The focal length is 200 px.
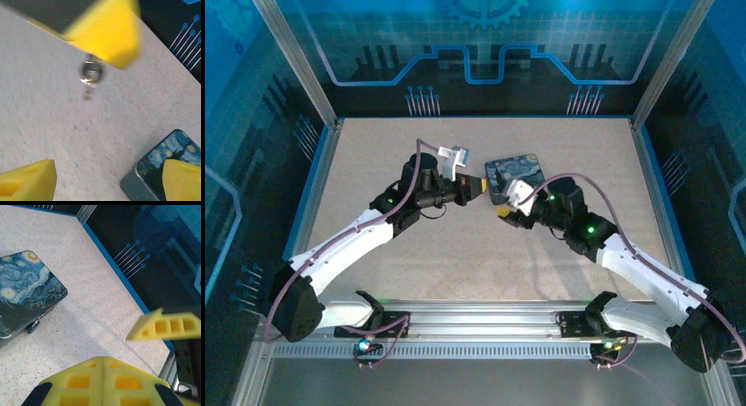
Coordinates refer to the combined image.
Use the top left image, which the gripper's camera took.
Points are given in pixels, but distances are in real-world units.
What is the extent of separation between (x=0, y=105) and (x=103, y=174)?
0.735 ft

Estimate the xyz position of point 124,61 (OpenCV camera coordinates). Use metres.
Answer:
(0.013, -0.020, 0.101)

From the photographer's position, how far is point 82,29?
0.268 feet

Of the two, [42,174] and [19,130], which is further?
[19,130]

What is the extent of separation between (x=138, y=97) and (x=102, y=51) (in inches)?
15.37

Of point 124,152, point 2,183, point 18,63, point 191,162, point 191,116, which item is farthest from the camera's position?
point 191,116

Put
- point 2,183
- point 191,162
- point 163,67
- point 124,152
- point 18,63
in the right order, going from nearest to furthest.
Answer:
1. point 2,183
2. point 191,162
3. point 124,152
4. point 18,63
5. point 163,67

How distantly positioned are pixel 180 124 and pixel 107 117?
7.10 inches

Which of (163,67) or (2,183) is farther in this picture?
(163,67)

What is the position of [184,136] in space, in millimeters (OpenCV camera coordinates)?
(146, 63, 332)

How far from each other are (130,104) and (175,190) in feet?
1.227

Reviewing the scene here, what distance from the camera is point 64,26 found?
82 millimetres

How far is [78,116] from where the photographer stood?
1.283ft

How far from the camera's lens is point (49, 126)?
0.360 m

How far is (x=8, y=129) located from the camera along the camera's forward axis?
13.24 inches

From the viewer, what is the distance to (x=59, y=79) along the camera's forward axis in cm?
43.7

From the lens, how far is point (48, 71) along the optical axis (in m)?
0.444

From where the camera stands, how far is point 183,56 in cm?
63.9

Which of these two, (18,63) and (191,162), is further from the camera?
(18,63)

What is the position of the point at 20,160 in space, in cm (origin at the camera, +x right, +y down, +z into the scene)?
(-12.6, 9.4, 31.0)

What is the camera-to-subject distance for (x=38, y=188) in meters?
0.075

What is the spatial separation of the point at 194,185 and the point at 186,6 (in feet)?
2.186
